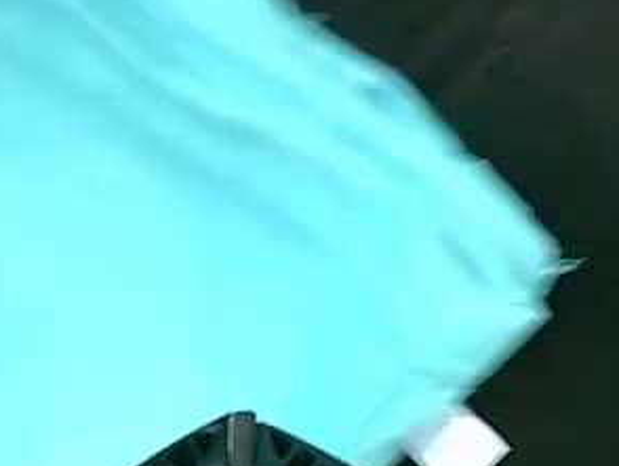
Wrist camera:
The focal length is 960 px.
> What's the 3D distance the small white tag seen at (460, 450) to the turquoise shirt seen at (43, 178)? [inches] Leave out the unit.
3.9
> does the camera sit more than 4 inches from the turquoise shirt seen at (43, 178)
Yes.
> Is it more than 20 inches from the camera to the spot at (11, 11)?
No.
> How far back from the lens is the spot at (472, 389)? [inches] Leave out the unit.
7.4
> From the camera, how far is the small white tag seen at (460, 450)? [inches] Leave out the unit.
7.5
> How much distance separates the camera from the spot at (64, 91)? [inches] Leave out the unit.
7.4
